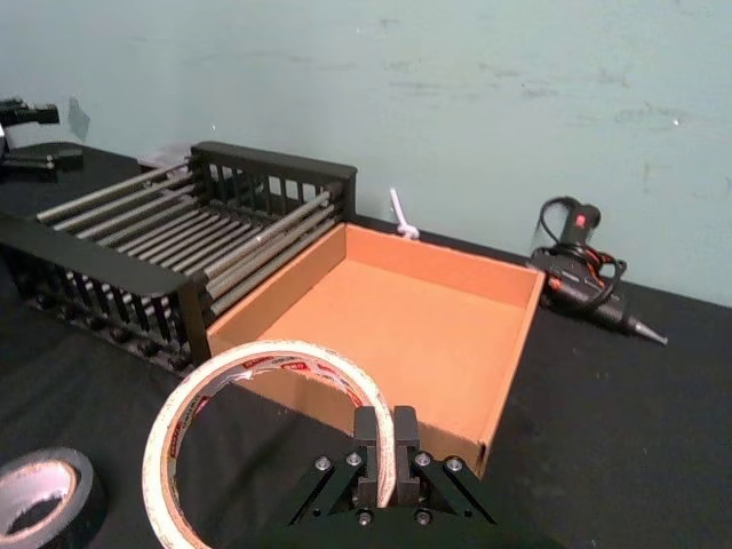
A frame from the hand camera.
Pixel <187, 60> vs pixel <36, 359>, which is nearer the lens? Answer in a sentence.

The closer one is pixel <36, 359>.

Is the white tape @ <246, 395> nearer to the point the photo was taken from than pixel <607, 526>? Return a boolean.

false

